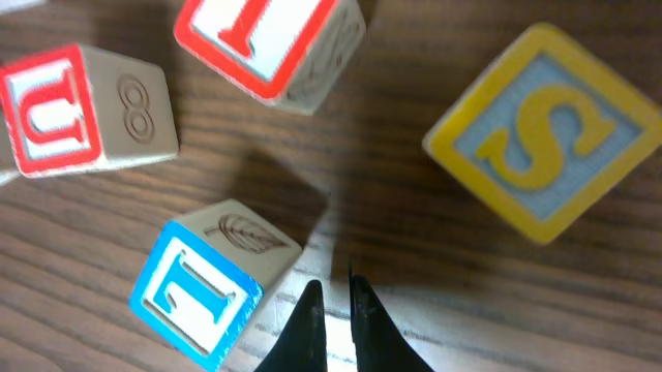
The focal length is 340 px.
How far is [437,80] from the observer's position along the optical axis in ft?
0.300

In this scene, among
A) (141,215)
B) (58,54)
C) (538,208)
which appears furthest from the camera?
(141,215)

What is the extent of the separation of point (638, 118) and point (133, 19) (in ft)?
0.449

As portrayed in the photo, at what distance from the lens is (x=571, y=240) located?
0.291 ft

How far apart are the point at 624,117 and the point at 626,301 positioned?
0.059 meters

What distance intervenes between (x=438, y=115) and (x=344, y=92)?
0.089ft

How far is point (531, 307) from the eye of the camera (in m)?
0.093

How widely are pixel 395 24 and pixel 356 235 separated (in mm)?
61

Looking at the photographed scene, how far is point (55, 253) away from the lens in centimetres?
13.3

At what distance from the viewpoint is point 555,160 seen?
6.0 cm

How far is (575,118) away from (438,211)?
0.144ft

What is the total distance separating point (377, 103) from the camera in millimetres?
96

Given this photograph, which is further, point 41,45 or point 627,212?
point 41,45

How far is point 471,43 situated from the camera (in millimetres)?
88

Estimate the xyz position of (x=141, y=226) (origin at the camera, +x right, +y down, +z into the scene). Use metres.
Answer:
(-0.068, 0.015, 0.121)

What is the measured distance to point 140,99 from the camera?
0.323ft

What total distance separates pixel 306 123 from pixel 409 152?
32mm

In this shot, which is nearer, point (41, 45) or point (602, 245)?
point (602, 245)

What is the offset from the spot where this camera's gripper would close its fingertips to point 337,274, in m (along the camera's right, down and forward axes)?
(0.003, -0.007, 0.011)

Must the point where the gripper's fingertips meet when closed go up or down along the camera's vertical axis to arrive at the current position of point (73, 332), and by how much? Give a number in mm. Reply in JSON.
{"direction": "down", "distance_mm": 26}

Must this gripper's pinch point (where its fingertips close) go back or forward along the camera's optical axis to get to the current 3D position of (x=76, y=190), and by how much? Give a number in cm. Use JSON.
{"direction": "forward", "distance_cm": 3.1}

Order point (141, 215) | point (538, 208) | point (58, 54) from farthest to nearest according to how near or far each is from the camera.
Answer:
point (141, 215) → point (58, 54) → point (538, 208)

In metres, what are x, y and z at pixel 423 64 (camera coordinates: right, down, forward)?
(0.026, -0.033, 0.092)

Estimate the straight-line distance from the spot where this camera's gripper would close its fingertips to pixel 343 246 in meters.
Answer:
0.019

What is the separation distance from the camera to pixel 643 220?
84 millimetres

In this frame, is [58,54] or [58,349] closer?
[58,54]

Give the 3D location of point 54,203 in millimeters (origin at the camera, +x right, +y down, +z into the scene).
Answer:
(-107, 7, 129)
